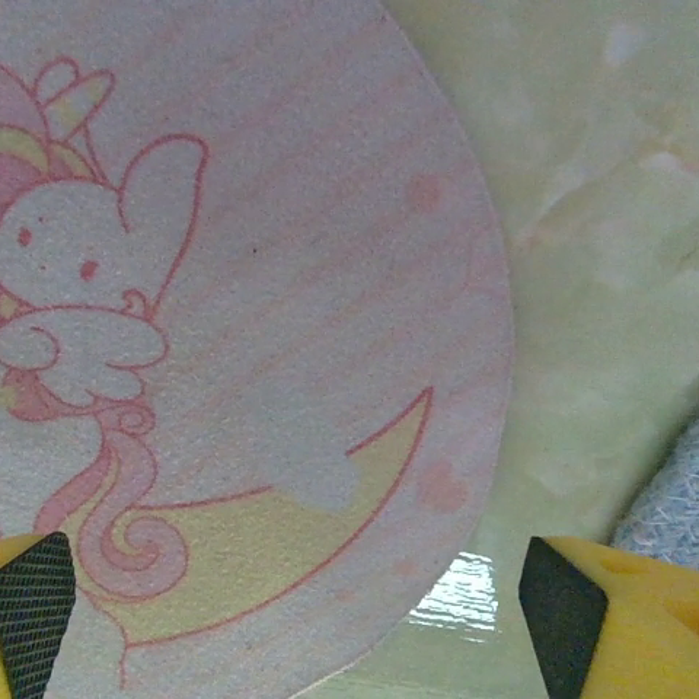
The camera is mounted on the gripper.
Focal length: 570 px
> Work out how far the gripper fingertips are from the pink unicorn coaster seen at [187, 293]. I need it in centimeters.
Distance from the claw tips to the pink unicorn coaster seen at [187, 293] is estimated at 4.4 cm.
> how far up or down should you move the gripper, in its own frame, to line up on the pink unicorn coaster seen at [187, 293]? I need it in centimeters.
The up/down move of the end effector in its own frame that lines it up with the pink unicorn coaster seen at [187, 293] is 3.2 cm up.
